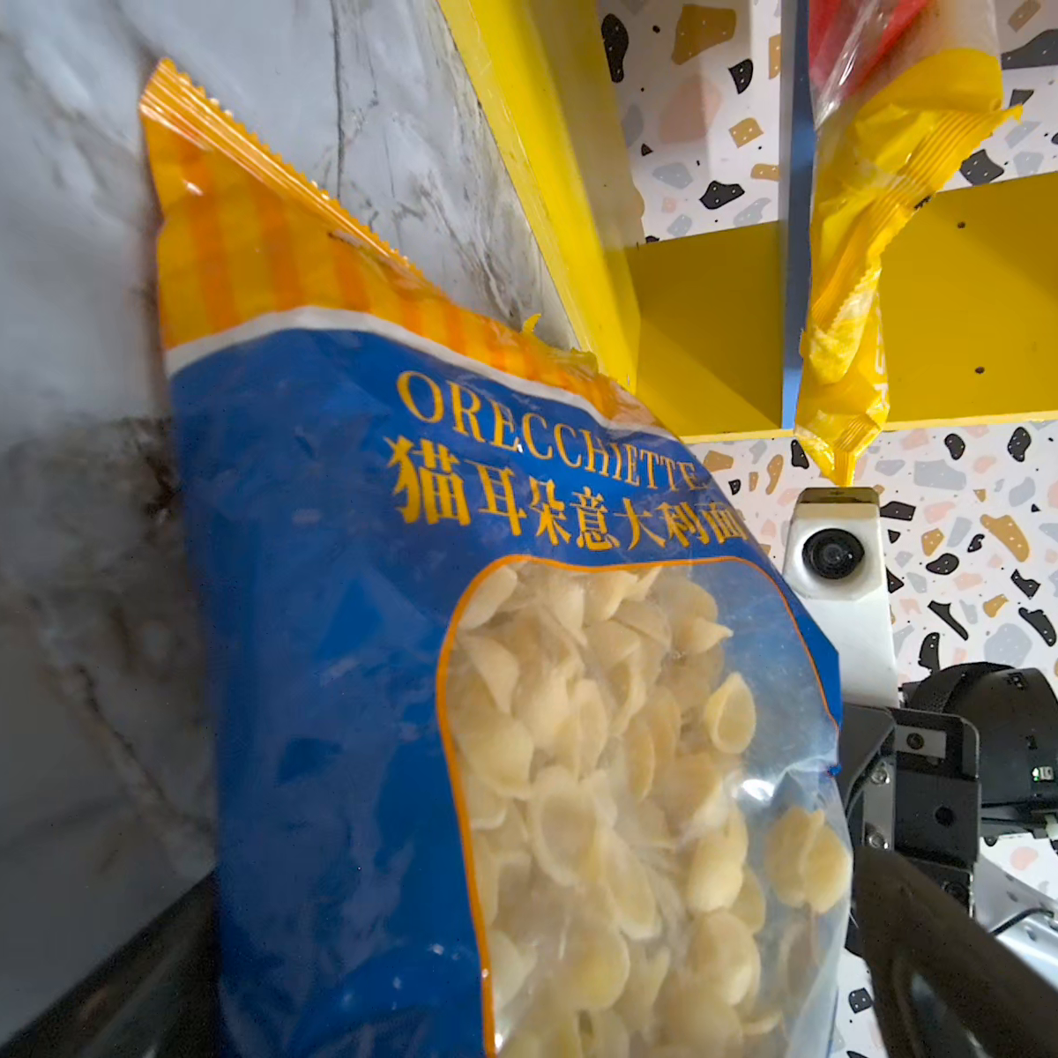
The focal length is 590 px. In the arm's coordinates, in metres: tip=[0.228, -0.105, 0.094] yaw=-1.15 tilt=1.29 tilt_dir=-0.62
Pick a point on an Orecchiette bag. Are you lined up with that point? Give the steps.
Orecchiette bag: pixel (458, 585)
Going straight down, the gripper lands at: (145, 832)
Offset right in the picture: about -0.008 m (as if seen from straight overhead; perspective puts the point's pixel right of the landing spot)
Offset up in the picture: about 0.046 m
Picture right, in the arm's axes = (cos(yaw), sin(yaw)) = (cos(-1.15), sin(-1.15)) = (0.408, -0.913)
Picture up, in the arm's axes = (-sin(yaw), cos(yaw)) = (0.913, 0.408)
Move = offset right * picture right + offset up * picture up = -0.008 * (0.408, -0.913) + 0.046 * (0.913, 0.408) = (0.039, 0.026) m
Goal = tip + move = (0.228, -0.105) + (0.039, 0.026) = (0.267, -0.079) m
Distance to move = sqrt(0.039^2 + 0.026^2) = 0.047 m
Lined up (within 0.02 m)? 0.047 >= 0.02, so no
